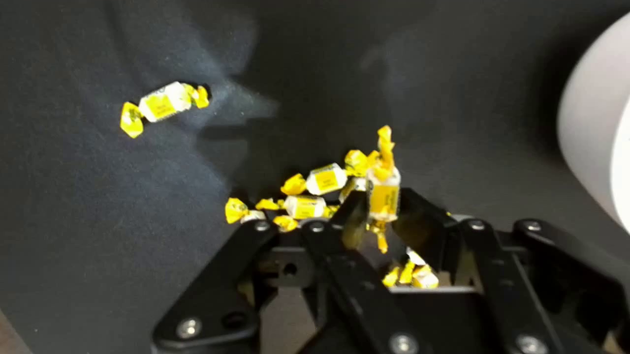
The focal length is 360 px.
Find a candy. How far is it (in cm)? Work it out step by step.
Location: (171, 100)
Opposite edges: (120, 124), (204, 88)
Apparent size = √((204 − 120)² + (124 − 88)²) = 91 px
Real size ≈ 5.1 cm
Depth = focal length × real size / apparent size = 360 × 5.1 / 91 = 20.2 cm
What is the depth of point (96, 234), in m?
0.234
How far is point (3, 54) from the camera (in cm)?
19.2
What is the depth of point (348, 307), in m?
0.086
